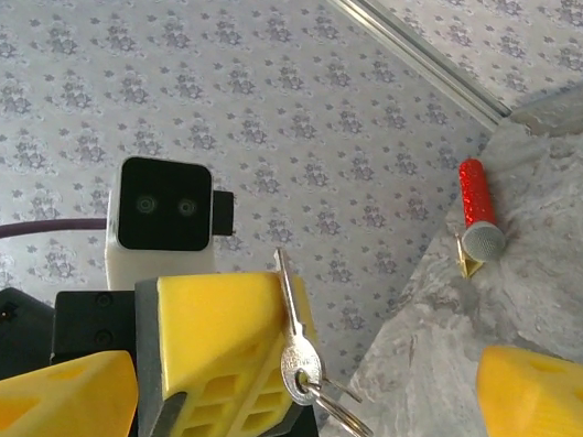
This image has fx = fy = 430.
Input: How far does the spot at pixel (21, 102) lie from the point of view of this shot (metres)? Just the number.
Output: 0.657
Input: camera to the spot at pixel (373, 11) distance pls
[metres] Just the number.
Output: 0.753
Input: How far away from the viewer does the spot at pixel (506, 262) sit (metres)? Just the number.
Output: 0.537
